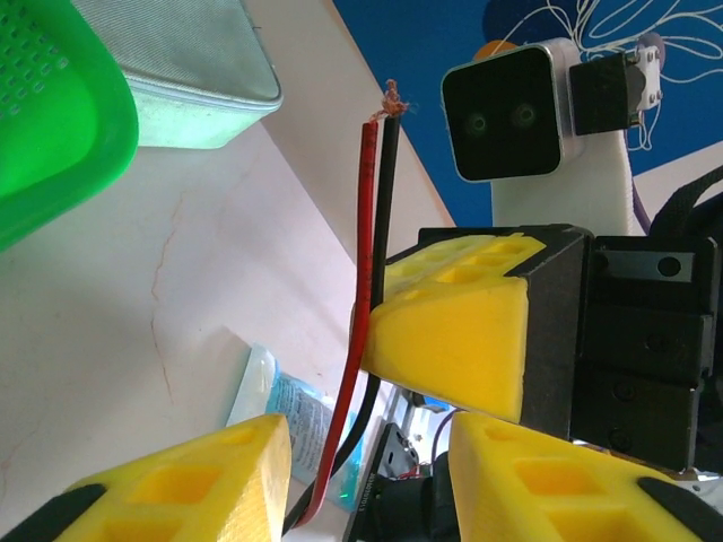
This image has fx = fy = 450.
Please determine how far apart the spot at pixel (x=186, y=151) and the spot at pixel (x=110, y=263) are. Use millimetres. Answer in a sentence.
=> The segment joining the spot at pixel (x=186, y=151) and the spot at pixel (x=110, y=263) has a length of 149 mm.
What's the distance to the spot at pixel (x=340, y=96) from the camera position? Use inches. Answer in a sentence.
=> Relative to the camera, the spot at pixel (x=340, y=96) sits at a depth of 22.7 in.
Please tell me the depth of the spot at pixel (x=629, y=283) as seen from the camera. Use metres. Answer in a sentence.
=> Measured from the camera, the spot at pixel (x=629, y=283) is 0.140 m away.
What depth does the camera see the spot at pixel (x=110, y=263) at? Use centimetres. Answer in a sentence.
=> The spot at pixel (x=110, y=263) has a depth from the camera of 32.2 cm.
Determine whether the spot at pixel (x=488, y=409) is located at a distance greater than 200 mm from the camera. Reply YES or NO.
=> NO
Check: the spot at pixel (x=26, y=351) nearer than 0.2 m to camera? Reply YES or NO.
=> NO
